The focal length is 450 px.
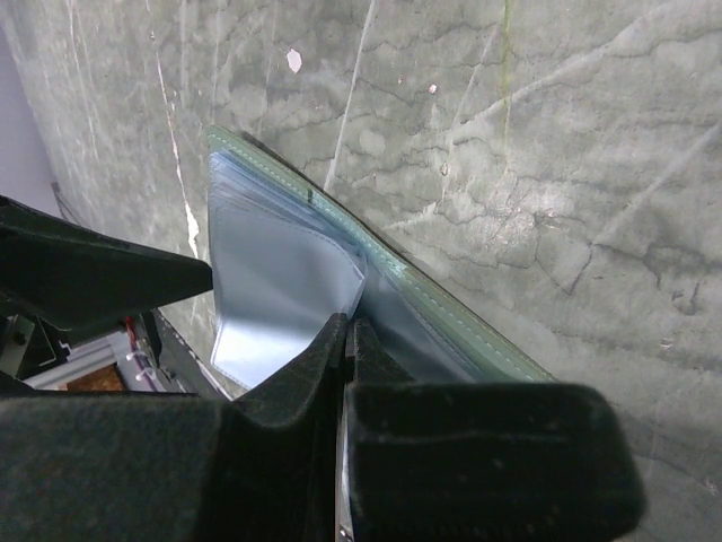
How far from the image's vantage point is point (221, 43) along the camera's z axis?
16.4cm

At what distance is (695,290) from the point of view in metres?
0.075

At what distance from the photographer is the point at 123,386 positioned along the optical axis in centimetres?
79.9

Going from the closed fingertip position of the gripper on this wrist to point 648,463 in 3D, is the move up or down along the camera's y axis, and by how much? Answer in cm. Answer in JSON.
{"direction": "down", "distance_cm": 2.4}

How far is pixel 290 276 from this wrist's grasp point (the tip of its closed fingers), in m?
0.033

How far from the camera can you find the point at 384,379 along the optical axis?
0.296 feet

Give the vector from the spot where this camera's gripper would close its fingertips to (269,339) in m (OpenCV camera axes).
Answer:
(-0.040, 0.013, 0.039)

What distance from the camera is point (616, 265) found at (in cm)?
8.3

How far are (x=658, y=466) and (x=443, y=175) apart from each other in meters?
0.077

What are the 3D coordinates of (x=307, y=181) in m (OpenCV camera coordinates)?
(-0.021, -0.029, 0.151)

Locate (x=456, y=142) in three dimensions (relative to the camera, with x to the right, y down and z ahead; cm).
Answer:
(2.0, -2.8, 10.1)

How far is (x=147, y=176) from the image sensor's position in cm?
28.9

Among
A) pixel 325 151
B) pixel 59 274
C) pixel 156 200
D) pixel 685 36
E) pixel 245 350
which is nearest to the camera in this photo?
pixel 685 36

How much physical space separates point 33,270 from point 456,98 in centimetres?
16.1

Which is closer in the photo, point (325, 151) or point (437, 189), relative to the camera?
point (437, 189)

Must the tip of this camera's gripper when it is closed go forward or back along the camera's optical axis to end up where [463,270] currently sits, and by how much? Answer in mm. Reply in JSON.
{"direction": "back", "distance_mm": 37}

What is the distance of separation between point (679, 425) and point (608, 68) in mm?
67

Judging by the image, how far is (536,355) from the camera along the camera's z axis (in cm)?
10.4

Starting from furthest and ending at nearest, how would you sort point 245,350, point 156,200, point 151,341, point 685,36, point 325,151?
point 151,341 → point 156,200 → point 245,350 → point 325,151 → point 685,36

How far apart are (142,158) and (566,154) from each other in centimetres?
27.6

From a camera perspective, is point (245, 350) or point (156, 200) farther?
point (156, 200)

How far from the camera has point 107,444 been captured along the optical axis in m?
0.032

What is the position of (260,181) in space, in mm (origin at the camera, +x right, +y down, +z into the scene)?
(-40, -32, 163)

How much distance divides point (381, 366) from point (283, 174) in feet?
0.277

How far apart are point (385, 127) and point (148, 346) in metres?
0.400

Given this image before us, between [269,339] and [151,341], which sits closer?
[269,339]

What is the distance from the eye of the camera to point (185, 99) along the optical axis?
204mm
